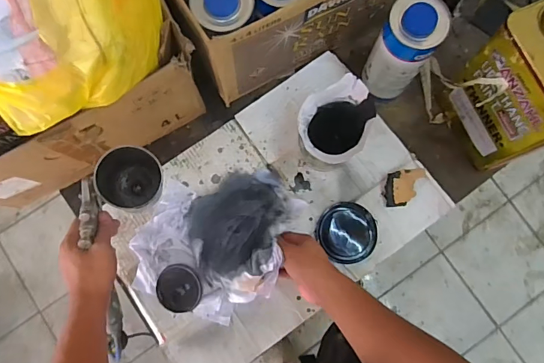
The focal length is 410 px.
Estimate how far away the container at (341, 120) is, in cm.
65.1
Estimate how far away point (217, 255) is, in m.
0.605
